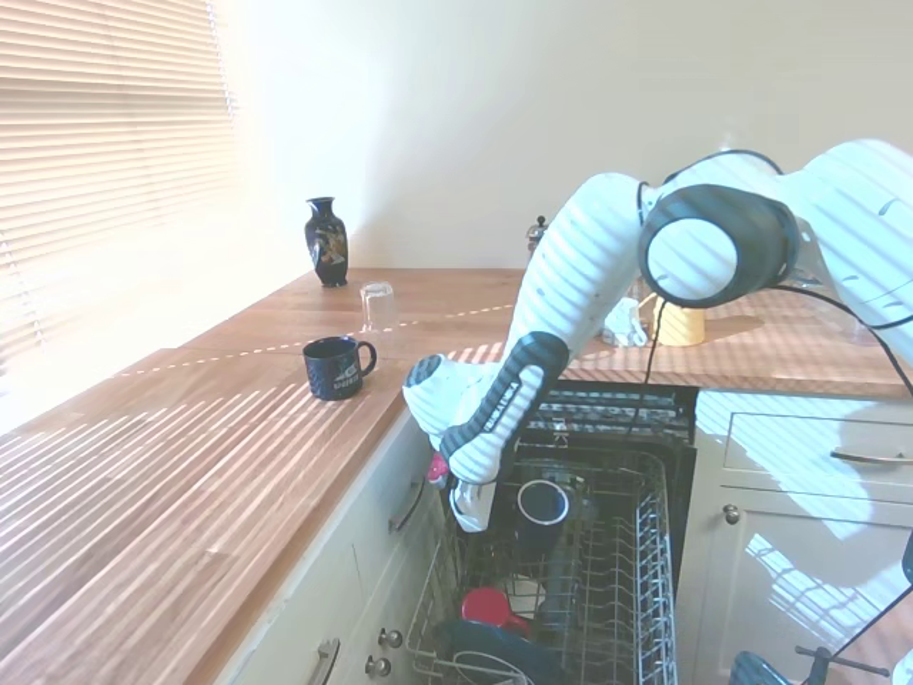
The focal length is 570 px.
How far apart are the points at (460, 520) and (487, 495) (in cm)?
6.4
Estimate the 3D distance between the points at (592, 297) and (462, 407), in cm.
24.3
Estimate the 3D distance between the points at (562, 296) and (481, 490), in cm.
38.9
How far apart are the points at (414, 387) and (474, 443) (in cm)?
13.5
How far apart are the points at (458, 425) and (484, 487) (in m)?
0.206
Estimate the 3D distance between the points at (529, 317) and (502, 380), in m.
0.082
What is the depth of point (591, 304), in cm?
63.6
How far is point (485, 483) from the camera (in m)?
0.908
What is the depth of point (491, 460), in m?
0.722
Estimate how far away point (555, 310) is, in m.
0.639
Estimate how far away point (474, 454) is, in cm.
72.2
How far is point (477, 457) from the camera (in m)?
0.722
